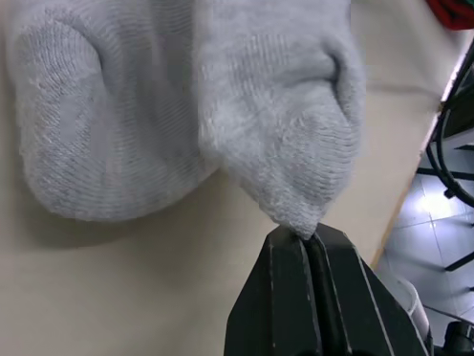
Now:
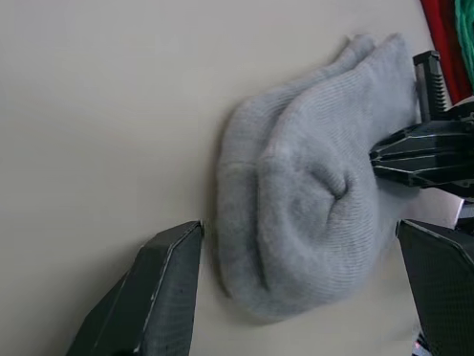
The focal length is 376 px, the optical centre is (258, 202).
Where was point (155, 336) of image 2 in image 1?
on the gripper
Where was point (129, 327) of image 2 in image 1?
on the gripper
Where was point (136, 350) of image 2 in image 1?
on the gripper
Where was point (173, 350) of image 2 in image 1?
on the gripper
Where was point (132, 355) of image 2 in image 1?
on the gripper
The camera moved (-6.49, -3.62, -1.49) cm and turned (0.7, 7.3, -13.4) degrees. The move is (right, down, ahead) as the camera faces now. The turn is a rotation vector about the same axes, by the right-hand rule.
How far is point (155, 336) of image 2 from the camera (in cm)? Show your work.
In image 1: it moves with the camera, so can't triangulate
Estimated depth: about 6.3 cm
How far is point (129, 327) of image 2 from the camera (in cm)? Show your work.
In image 1: it moves with the camera, so can't triangulate
Estimated depth: about 6.1 cm
